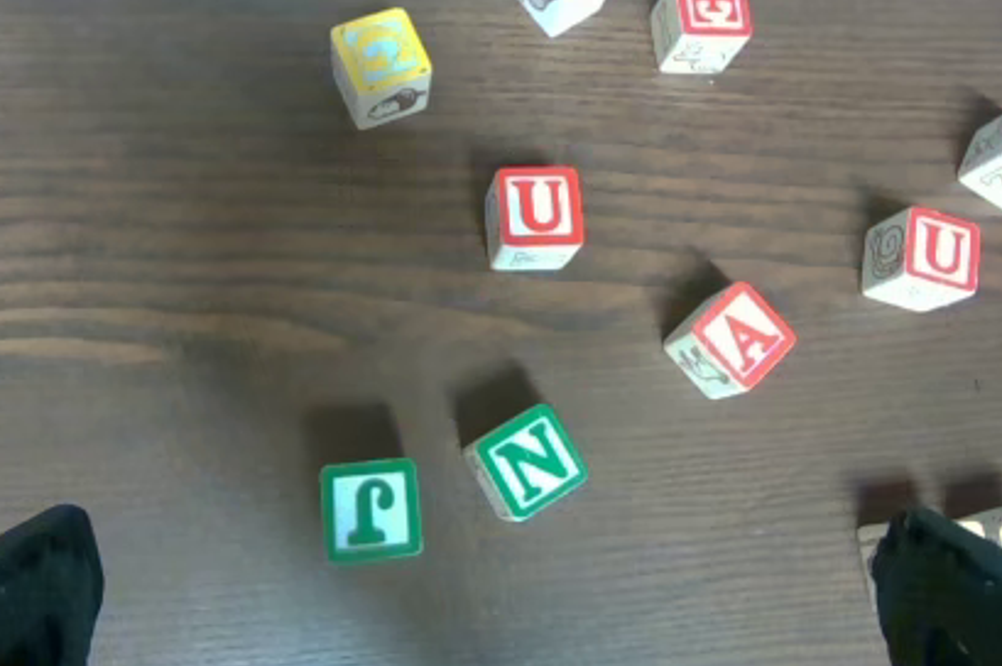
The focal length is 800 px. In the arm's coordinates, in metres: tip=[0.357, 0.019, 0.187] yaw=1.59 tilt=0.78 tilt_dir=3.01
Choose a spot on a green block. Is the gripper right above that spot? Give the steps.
Green block: at (368, 488)
Going straight down, the gripper lands at: (399, 540)
Offset right in the picture: about -0.011 m
Offset up in the picture: about 0.016 m
Picture right, in the arm's axes = (cos(yaw), sin(yaw)) = (cos(1.59), sin(1.59)) = (-0.019, 1.000)
Picture up, in the arm's axes = (-sin(yaw), cos(yaw)) = (-1.000, -0.019)
Move = offset right * picture right + offset up * picture up = -0.011 * (-0.019, 1.000) + 0.016 * (-1.000, -0.019) = (-0.016, -0.011) m
New position = tip + move = (0.357, 0.019) + (-0.016, -0.011) = (0.341, 0.008) m
Length of the move = sqrt((-0.016)^2 + (-0.011)^2) = 0.019 m
Lined up (within 0.02 m)? 0.019 < 0.02, so yes
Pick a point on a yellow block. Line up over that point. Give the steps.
Yellow block: at (380, 50)
Going straight down, the gripper lands at: (399, 540)
Offset right in the picture: about -0.015 m
Offset up in the picture: about 0.173 m
Picture right, in the arm's axes = (cos(yaw), sin(yaw)) = (cos(1.59), sin(1.59)) = (-0.019, 1.000)
Picture up, in the arm's axes = (-sin(yaw), cos(yaw)) = (-1.000, -0.019)
Move = offset right * picture right + offset up * picture up = -0.015 * (-0.019, 1.000) + 0.173 * (-1.000, -0.019) = (-0.173, -0.018) m
New position = tip + move = (0.357, 0.019) + (-0.173, -0.018) = (0.184, 0.001) m
Length of the move = sqrt((-0.173)^2 + (-0.018)^2) = 0.174 m
Lined up before the move (within 0.02 m)? 0.174 >= 0.02, so no
